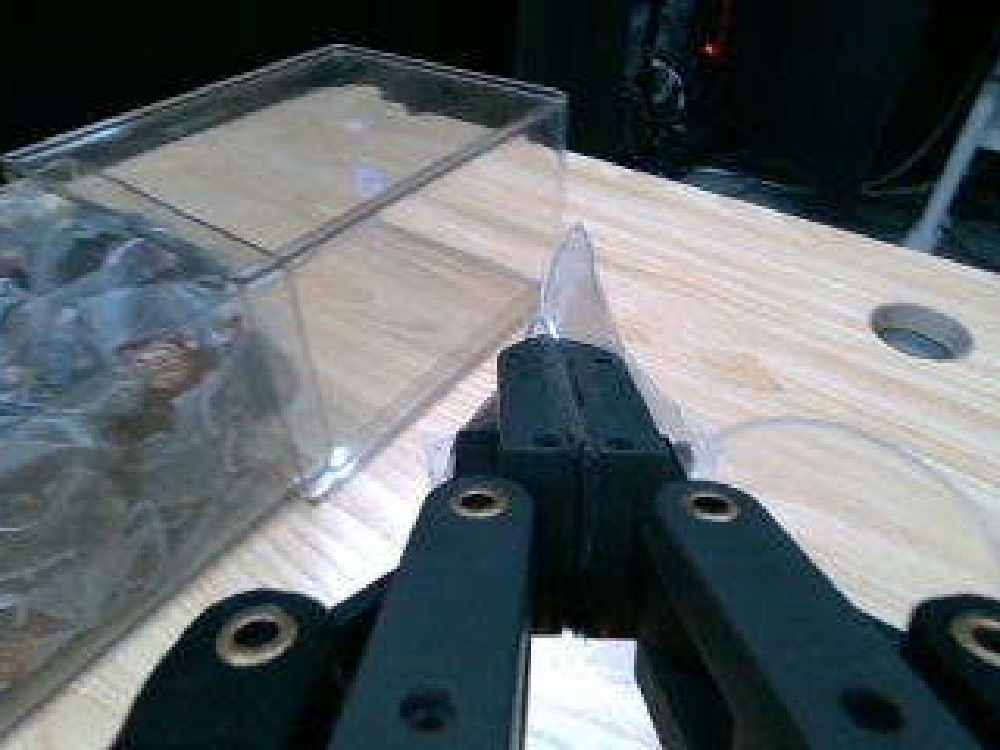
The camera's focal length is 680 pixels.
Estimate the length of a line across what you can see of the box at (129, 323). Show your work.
Actual span ~ 17.7 cm
Edge pixels: (6, 157), (268, 510)
Apparent span = sqrt((268 - 6)**2 + (510 - 157)**2) = 440 px
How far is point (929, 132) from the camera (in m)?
1.712
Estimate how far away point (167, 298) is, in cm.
21.9
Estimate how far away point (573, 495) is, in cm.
8.4
